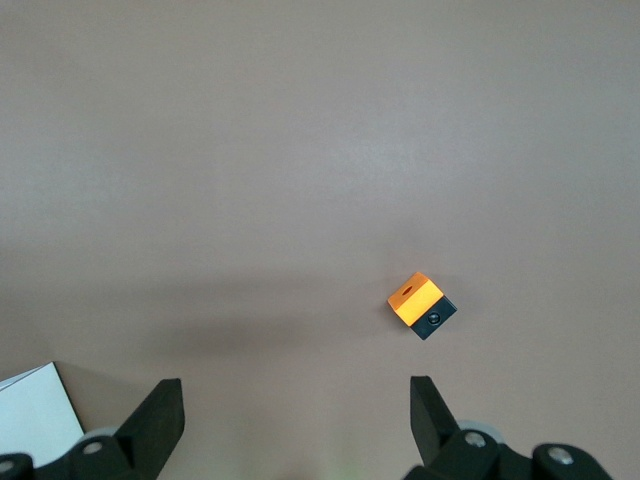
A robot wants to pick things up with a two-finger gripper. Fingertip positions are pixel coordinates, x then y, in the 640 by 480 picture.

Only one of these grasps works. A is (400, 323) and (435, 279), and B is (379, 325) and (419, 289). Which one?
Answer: A

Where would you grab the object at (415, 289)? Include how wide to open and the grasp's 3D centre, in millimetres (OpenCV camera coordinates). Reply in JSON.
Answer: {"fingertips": [[400, 325], [443, 286]], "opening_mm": 90, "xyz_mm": [156, 100, 606]}

